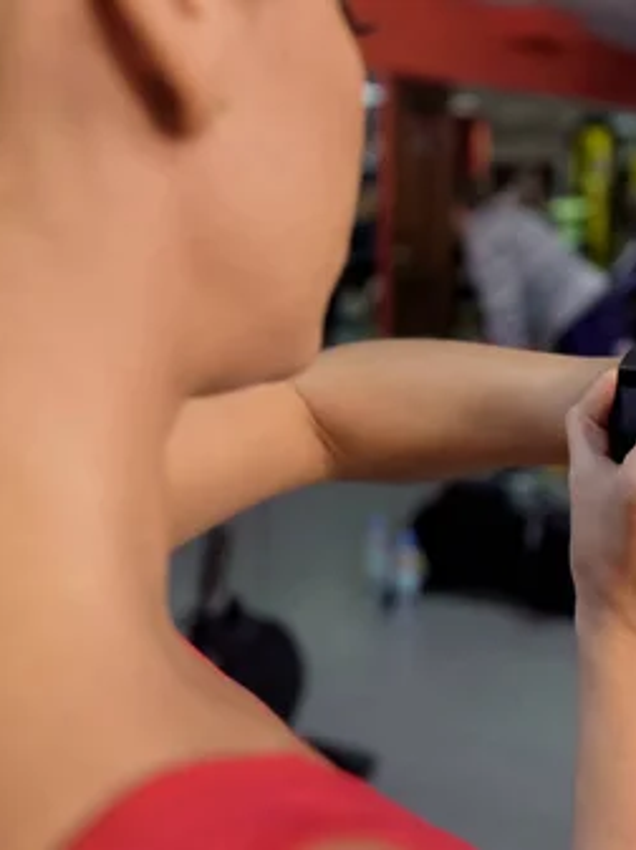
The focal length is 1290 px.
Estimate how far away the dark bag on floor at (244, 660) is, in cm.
234.2
